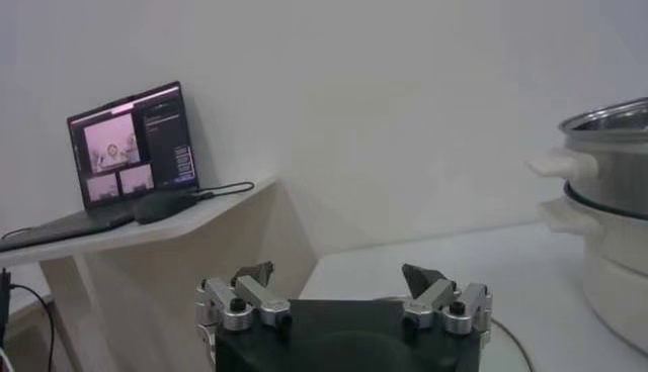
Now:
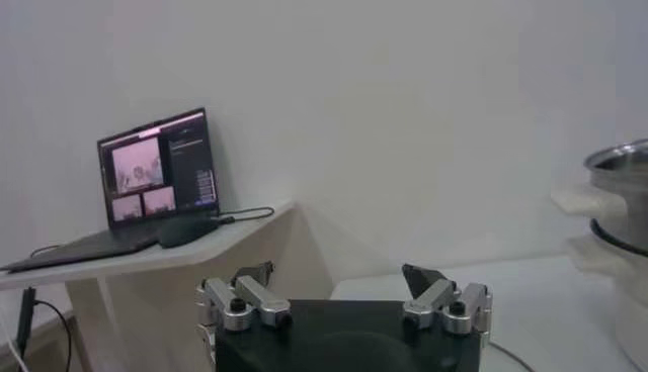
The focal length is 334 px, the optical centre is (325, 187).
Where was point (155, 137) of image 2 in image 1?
[129, 114]
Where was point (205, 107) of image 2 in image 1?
[180, 81]
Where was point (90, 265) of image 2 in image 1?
[64, 244]
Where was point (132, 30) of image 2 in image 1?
out of view
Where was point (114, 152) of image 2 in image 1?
[86, 129]
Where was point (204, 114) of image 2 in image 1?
[179, 88]
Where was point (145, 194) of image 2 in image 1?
[121, 173]
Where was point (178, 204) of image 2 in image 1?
[156, 182]
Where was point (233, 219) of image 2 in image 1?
[212, 195]
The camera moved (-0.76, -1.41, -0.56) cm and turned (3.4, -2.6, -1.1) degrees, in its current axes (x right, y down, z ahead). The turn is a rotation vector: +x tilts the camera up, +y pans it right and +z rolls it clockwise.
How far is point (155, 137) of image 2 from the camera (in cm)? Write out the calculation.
In image 1: (129, 114)
Lens distortion: small
Without the rotation = (129, 114) rotated by (-3.4, 2.6, 1.1) degrees = (152, 133)
Disparity in y = 133 - 137 = -4 px, too small to triangulate
Estimated depth ~ 82.7 cm
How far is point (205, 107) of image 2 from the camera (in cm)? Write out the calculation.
In image 1: (180, 81)
Lens distortion: small
Without the rotation = (180, 81) rotated by (-3.4, 2.6, 1.1) degrees = (202, 102)
Disparity in y = 102 - 107 = -5 px, too small to triangulate
Estimated depth ~ 80.6 cm
